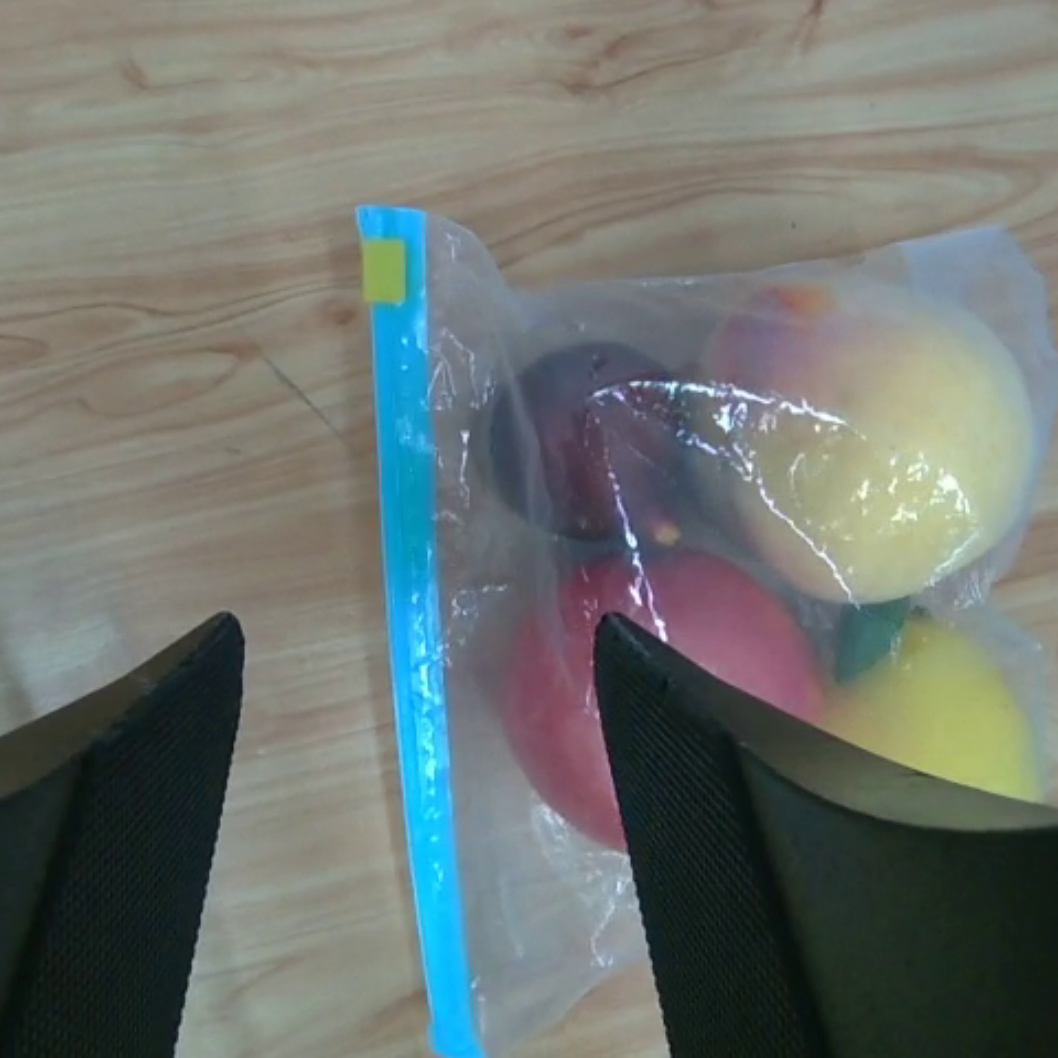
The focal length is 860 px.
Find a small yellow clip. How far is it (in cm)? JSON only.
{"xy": [382, 254], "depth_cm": 19.7}
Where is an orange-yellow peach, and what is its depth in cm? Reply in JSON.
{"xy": [862, 419], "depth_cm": 18.0}
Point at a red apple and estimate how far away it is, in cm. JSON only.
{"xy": [691, 596], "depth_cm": 19.7}
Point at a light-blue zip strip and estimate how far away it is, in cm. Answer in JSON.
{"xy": [397, 325], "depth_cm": 20.0}
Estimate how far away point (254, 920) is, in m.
0.25
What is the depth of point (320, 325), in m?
0.24
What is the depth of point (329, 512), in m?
0.24
